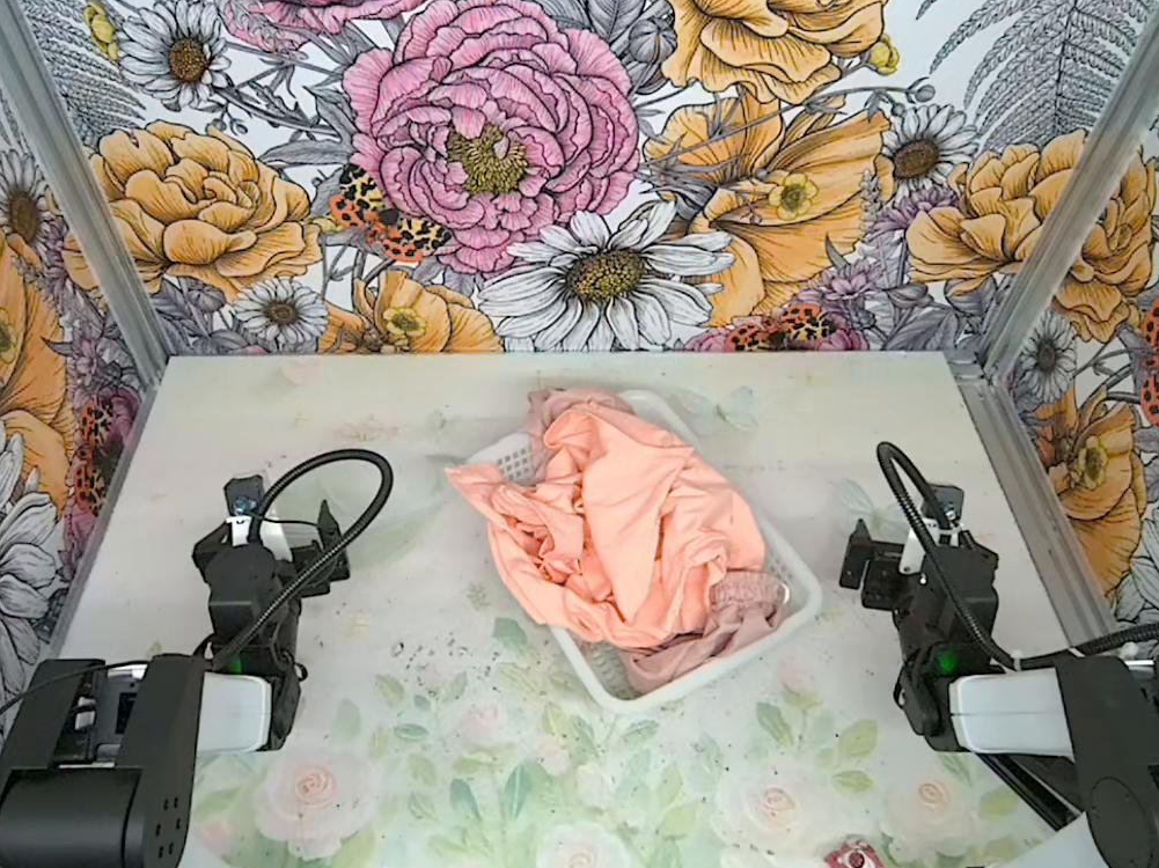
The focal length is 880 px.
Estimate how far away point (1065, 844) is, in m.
0.566
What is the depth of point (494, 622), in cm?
97.7
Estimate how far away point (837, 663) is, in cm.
95.8
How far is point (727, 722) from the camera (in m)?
0.908
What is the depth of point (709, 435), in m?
1.146
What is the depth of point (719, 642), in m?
0.832
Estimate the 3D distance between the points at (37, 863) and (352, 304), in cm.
86.5
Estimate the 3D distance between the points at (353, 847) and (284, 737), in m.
0.179
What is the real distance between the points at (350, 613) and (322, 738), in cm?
14.4
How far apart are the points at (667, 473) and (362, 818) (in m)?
0.452
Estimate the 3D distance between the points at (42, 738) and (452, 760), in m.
0.467
